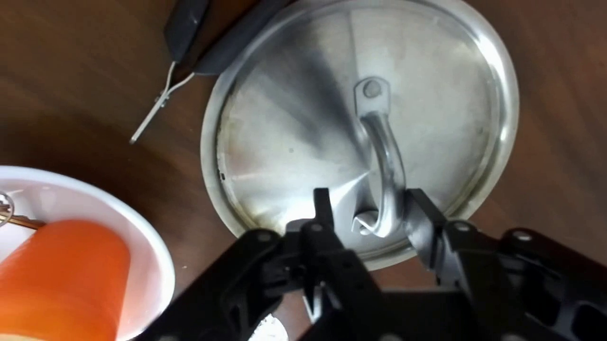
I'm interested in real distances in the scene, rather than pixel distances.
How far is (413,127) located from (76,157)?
190 mm

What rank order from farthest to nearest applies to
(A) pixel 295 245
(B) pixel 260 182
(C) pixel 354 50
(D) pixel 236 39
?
1. (B) pixel 260 182
2. (C) pixel 354 50
3. (D) pixel 236 39
4. (A) pixel 295 245

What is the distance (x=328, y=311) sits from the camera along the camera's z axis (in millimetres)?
90

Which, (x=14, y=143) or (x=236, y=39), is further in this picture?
(x=14, y=143)

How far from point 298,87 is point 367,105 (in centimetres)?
3.9

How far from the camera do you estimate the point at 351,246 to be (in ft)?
0.779

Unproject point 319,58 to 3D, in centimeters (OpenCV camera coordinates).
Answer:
(0.8, -5.9, 17.9)

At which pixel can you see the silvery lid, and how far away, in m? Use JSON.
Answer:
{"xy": [294, 151], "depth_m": 0.203}

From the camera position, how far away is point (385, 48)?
180 mm

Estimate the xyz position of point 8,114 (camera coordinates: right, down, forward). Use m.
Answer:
(-0.148, -0.029, 0.174)

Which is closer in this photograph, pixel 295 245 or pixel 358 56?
pixel 295 245

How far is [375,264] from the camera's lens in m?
0.240

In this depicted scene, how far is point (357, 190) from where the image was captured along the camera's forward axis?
0.216 meters

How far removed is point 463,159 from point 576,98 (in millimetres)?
82

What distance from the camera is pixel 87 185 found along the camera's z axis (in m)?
0.166

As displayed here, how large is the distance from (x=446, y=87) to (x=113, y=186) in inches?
7.84

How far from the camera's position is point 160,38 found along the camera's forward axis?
0.166 meters

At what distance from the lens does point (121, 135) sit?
188 millimetres
